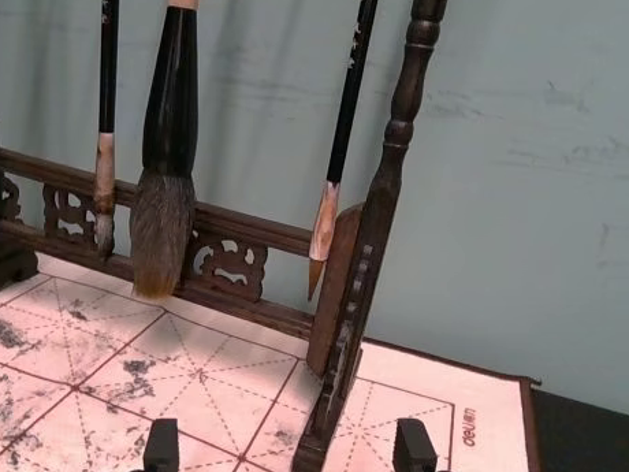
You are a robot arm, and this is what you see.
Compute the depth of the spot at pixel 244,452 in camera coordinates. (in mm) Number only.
266
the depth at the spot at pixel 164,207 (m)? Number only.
0.258
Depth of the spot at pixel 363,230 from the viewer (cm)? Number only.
25.4
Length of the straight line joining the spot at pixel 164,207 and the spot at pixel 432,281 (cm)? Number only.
20.3
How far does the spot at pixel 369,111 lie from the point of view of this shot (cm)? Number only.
35.7
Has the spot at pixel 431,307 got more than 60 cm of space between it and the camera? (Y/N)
N
